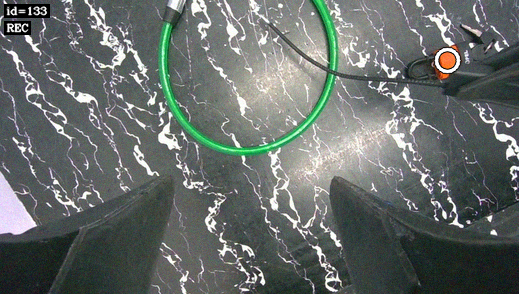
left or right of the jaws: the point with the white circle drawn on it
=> Right
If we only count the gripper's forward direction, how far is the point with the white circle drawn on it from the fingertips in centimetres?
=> 25.8 centimeters
